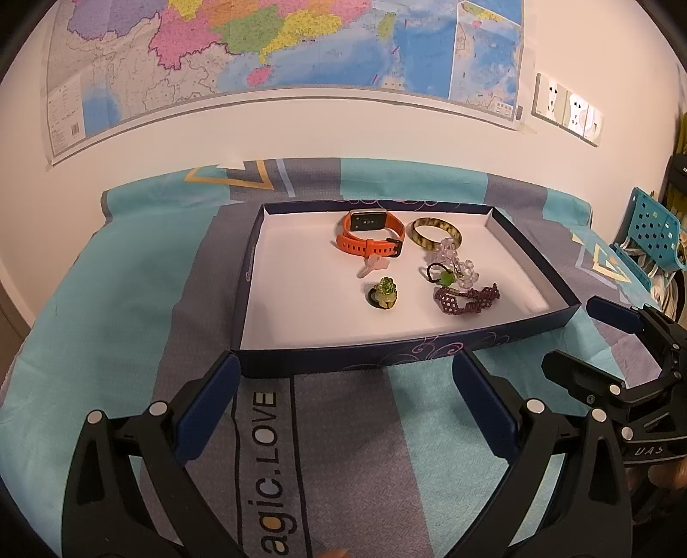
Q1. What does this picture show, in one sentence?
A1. A robotic gripper faces a shallow box holding a few small accessories on a cloth-covered surface.

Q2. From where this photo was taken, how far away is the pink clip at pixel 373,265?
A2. 9.4 in.

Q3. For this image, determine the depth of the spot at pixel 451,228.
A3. 11.7 in.

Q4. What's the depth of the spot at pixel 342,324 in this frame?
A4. 7.6 in.

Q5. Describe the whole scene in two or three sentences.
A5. A shallow box with a white interior sits on a teal and grey cloth, holding a smartwatch, a bangle and other small trinkets. Black gripper arms with dark blue pads reach in from the bottom and the right. A colourful map hangs on the wall behind, with white electrical outlets beside it.

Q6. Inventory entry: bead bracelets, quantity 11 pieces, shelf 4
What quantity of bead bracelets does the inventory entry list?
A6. The entry lists 11 pieces.

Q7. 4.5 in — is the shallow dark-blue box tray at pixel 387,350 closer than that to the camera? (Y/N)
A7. N.

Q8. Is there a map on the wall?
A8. Yes, there is.

